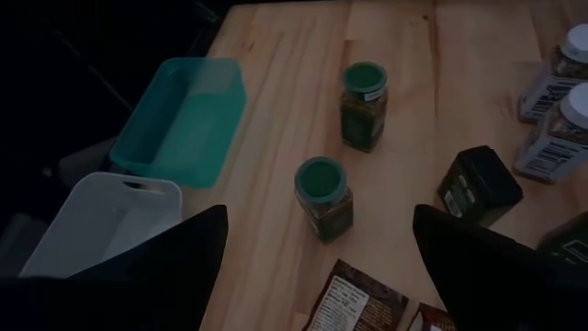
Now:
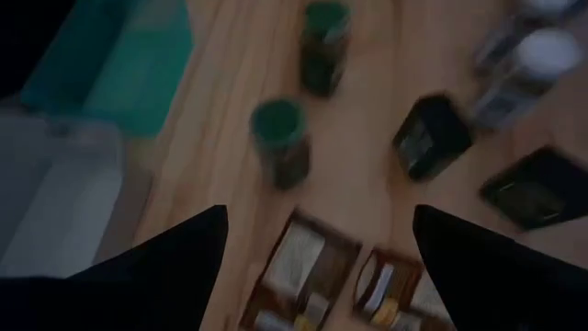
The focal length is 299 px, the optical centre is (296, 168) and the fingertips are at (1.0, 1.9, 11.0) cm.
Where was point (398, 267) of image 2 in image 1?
[445, 325]
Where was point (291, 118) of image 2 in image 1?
[333, 176]
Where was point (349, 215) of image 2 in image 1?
[393, 269]
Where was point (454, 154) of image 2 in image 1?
[503, 207]
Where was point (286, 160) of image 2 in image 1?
[328, 215]
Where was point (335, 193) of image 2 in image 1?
[379, 246]
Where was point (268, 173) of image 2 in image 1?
[312, 226]
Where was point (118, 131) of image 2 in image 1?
[178, 187]
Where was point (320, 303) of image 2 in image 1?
out of view
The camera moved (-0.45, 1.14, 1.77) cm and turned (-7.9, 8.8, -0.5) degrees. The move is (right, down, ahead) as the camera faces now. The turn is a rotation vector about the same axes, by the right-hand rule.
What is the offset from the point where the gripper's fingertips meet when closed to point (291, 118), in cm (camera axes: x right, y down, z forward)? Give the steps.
Match in image 1: (333, 176)
Lens distortion: small
Corrected for the turn = (333, 176) rotated by (7.9, -8.8, 0.5) degrees = (287, 135)
Disparity in y = 135 - 118 = 17 px
Pixels from centre = 135 - 168 = -33 px
Depth = (focal length × move down - pixels from centre × move ahead) / disparity = (299 × 1.14 - (-33) × 1.77) / 17 = (340.86 - (-58.41)) / 17 = 399.27 / 17 = 23.5 cm
Right of the camera = (x - centre x) × depth / focal length = (291 - 296) × 23.5 / 299 = -0.4 cm
Down from the camera = (y - centre y) × depth / focal length = (118 - 168) × 23.5 / 299 = -3.9 cm
From the fingertips = (right, down, depth) - fingertips = (-0.4, -3.9, 23.5) - (1.0, 1.9, 11.0) = (-1.4, -5.8, 12.5) cm
Between the fingers? no
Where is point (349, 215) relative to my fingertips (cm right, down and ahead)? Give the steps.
Match in image 1: (393, 269)
Lens distortion: small
Corrected for the turn = (393, 269) rotated by (7.9, -8.8, 0.5) degrees = (341, 223)
Disparity in x = 341 - 349 = -8 px, too small to triangulate
Depth by eye ≈ 31.3 cm
Right of the camera = (x - centre x) × depth / focal length = (349 - 296) × 31.3 / 299 = 5.5 cm
Down from the camera = (y - centre y) × depth / focal length = (215 - 168) × 31.3 / 299 = 4.9 cm
From the fingertips = (right, down, depth) - fingertips = (5.5, 4.9, 31.3) - (1.0, 1.9, 11.0) = (4.5, 3.0, 20.3) cm
Between the fingers? no
